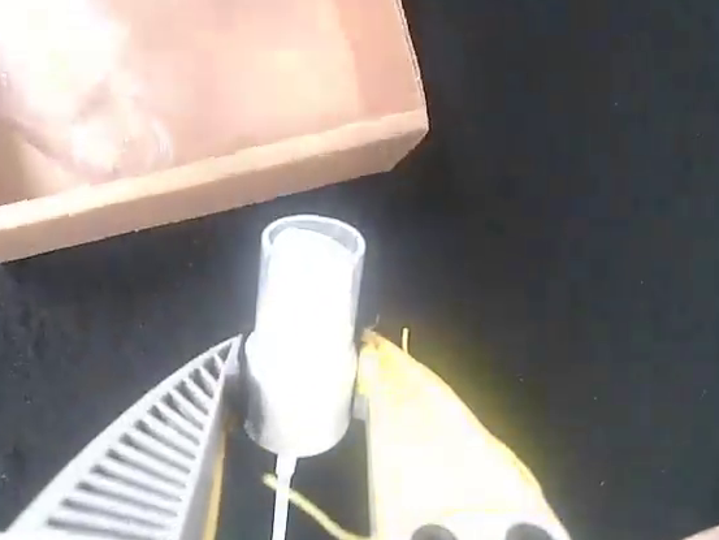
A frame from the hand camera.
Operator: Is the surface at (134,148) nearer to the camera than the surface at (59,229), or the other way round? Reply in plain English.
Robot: The surface at (59,229) is closer.
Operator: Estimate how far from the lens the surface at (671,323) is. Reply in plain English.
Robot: Roughly 0.260 meters.
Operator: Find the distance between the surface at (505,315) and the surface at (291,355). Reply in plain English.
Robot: It comes to 0.153 meters.
